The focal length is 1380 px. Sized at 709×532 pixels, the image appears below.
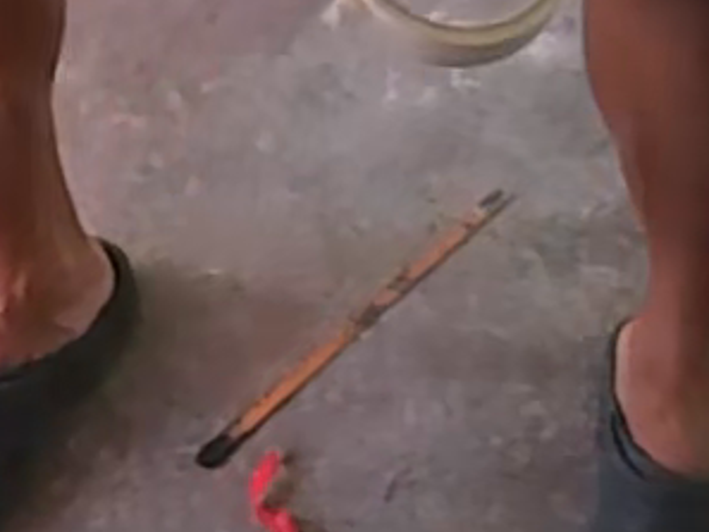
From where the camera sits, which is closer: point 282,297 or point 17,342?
point 17,342

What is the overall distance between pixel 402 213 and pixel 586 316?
0.158 m

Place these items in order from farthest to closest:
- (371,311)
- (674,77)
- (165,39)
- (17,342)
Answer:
(165,39)
(371,311)
(17,342)
(674,77)

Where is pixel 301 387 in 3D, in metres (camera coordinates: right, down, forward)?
(-0.037, 0.085, 0.967)

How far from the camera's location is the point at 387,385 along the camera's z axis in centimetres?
96.7

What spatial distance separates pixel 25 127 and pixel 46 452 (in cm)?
26.5

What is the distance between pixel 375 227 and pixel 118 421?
246 mm

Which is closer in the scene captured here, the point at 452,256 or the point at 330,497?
the point at 330,497

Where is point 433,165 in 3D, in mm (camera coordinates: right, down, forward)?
(61, -77, 1073)

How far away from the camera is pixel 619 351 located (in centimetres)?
91.8

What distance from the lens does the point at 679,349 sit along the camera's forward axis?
0.803m

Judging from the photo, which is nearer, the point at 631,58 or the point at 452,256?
the point at 631,58

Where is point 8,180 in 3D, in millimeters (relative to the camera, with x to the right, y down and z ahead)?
(-197, -49, 797)

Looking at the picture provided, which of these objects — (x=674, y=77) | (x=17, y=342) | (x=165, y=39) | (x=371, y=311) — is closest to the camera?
(x=674, y=77)

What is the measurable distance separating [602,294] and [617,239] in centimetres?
4.3

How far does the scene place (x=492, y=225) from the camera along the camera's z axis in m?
1.064

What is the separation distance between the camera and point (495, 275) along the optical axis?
1028 millimetres

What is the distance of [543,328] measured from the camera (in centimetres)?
100.3

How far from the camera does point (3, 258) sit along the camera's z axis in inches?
33.28

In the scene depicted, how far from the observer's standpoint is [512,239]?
1.047 metres

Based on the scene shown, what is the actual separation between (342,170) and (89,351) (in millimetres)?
243

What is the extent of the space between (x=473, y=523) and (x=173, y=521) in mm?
202

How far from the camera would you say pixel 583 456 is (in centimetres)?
90.5
